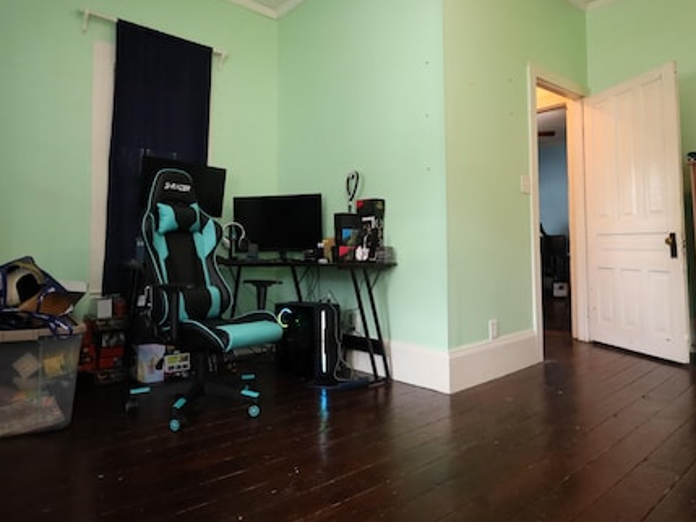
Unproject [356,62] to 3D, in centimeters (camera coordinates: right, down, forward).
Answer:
(6, -151, 329)

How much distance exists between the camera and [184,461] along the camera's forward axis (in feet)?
5.87

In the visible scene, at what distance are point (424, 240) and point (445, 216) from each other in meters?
0.21

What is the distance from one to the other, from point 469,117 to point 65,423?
2847 mm

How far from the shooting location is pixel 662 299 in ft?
11.3

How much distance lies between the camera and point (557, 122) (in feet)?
23.1

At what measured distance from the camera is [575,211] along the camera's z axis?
412 centimetres

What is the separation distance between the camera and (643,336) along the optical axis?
140 inches

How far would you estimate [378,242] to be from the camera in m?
3.01

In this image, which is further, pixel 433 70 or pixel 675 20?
pixel 675 20

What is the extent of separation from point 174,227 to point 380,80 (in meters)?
1.77

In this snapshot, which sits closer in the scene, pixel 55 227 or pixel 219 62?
pixel 55 227

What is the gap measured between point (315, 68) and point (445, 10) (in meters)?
1.26

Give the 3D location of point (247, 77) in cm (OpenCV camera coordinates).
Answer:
(-89, -164, 384)

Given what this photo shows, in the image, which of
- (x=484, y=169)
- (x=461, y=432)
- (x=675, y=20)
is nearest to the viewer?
(x=461, y=432)

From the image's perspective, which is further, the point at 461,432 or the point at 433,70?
the point at 433,70

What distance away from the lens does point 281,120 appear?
3985mm

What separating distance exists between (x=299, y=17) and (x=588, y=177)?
2939 millimetres

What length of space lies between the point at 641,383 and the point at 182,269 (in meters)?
2.86

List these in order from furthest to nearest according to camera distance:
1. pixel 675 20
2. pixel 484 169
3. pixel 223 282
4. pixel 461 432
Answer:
pixel 675 20 > pixel 484 169 > pixel 223 282 > pixel 461 432

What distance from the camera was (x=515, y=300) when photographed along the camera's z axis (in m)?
3.23

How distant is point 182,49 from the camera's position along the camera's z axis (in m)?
3.39

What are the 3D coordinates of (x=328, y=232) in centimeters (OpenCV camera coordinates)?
(-16, -23, 353)
